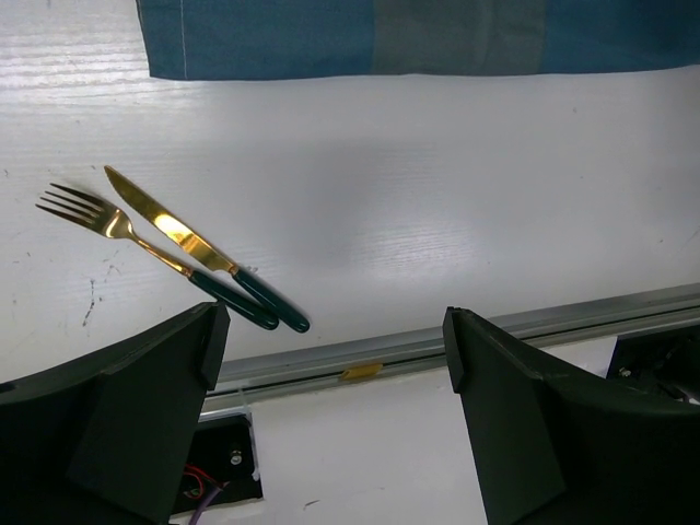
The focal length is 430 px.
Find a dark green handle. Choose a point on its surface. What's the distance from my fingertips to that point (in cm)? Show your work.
Where the fingertips would meet: pixel (332, 314), depth ≈ 14.9 cm
Dark green handle: pixel (254, 312), depth ≈ 35.2 cm
Forward = object depth − fingertip depth = 35.2 − 14.9 = 20.3 cm
Right of the fingertips ≈ -7.2 cm
Down from the fingertips ≈ 2.1 cm
Distance = √(forward² + right² + down²) = √(20.3² + (-7.2)² + 2.1²) = 21.6 cm
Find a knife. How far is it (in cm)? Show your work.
Location: (193, 243)
Opposite edges: (108, 179), (307, 329)
Size in pixels = √((307 − 108)² + (329 − 179)²) = 249 px
True size ≈ 18.9 cm
Depth = focal length × true size / size in pixels = 430 × 18.9 / 249 = 32.6 cm
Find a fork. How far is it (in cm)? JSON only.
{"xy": [93, 213], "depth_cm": 29.7}
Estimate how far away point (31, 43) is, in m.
0.256
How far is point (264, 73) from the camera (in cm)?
28.9
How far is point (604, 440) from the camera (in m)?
0.060
